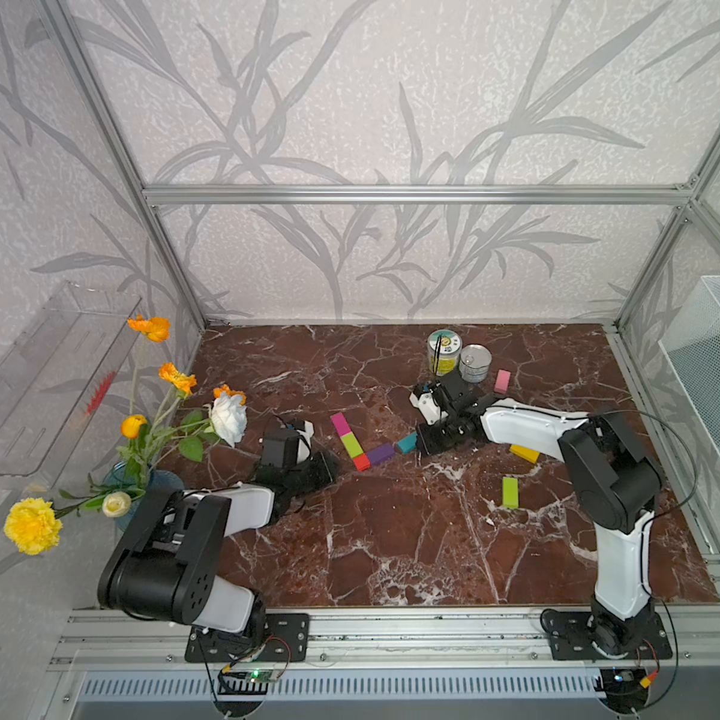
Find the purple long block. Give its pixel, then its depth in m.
(386, 452), 0.975 m
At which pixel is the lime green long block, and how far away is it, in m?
(355, 449), 0.973 m
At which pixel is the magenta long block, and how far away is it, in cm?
(341, 425), 100.6 cm
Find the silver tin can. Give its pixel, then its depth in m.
(474, 361), 1.075 m
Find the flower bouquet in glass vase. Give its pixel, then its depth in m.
(33, 525), 0.593 m
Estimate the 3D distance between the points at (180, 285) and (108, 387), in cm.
49.0
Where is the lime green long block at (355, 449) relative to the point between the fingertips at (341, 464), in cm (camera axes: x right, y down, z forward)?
2.7, -2.6, 3.0
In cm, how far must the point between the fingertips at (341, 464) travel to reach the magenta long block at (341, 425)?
9.8
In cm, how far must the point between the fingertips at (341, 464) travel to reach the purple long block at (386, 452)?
10.3
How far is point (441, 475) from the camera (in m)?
0.947
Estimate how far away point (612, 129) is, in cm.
88.0
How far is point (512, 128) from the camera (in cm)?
87.8
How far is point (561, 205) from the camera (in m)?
1.015
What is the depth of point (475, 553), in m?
0.842
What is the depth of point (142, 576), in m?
0.447
